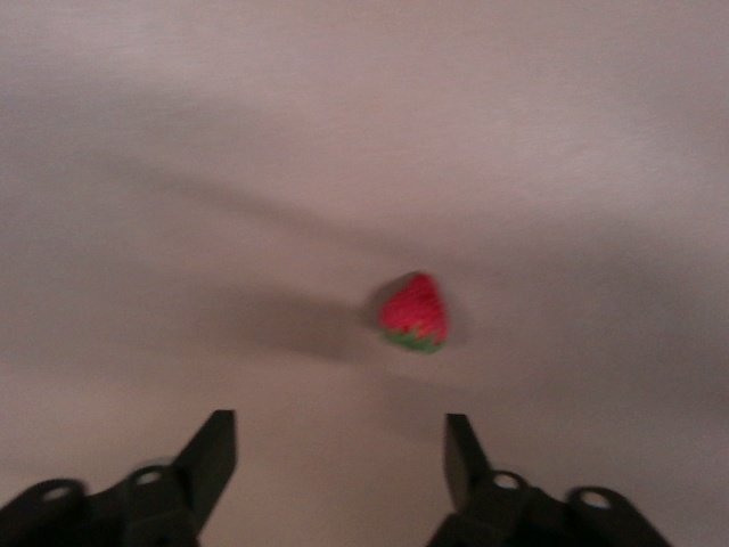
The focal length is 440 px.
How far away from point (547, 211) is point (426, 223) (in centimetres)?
5.6

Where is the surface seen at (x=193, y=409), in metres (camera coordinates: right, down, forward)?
(-0.093, 0.069, 0.232)

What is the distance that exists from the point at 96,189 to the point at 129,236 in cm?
2.5

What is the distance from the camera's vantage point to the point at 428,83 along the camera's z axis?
18.8 cm

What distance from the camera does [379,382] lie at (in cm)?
22.8

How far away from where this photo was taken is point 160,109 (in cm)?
19.0

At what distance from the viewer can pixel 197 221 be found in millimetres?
204

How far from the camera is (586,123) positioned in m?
0.193

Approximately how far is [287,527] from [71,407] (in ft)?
0.446

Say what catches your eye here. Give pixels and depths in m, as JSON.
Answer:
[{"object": "berry", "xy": [415, 312], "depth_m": 0.198}]

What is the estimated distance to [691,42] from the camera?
18.4 centimetres

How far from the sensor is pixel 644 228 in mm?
207

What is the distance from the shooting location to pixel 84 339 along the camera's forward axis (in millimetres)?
221

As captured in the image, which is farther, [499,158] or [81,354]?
[81,354]

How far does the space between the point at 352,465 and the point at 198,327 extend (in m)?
0.112

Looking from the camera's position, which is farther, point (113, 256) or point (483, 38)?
point (113, 256)

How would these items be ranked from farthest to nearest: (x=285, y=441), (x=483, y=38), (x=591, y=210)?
(x=285, y=441) → (x=591, y=210) → (x=483, y=38)

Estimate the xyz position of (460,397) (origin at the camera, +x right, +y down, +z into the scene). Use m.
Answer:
(0.049, 0.062, 0.231)
